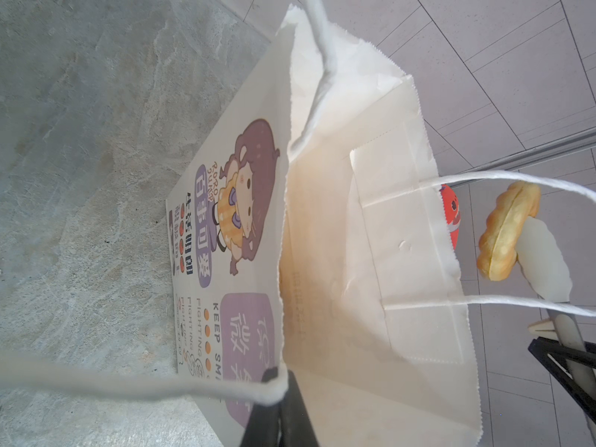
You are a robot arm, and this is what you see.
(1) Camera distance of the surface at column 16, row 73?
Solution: 9.6 inches
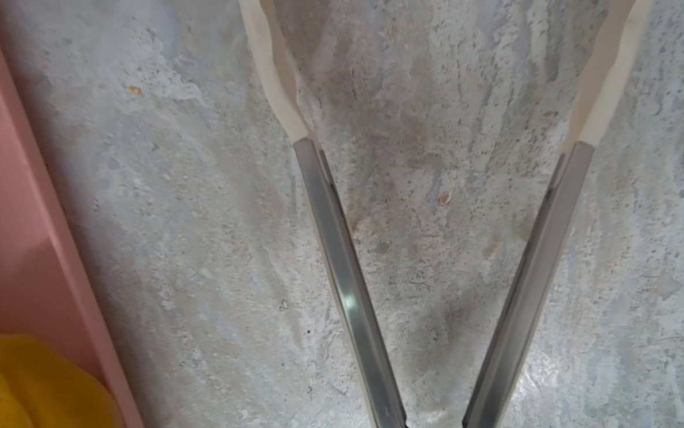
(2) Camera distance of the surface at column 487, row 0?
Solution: 6.0 inches
